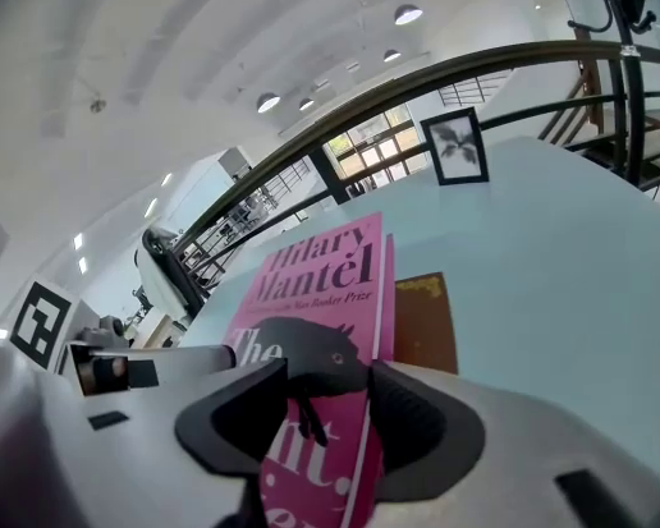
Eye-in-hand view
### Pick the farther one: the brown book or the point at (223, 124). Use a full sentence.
Of the brown book and the point at (223, 124), the one farther from the camera is the point at (223, 124).

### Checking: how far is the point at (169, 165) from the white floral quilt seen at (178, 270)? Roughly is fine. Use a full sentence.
The camera can't see the white floral quilt from here.

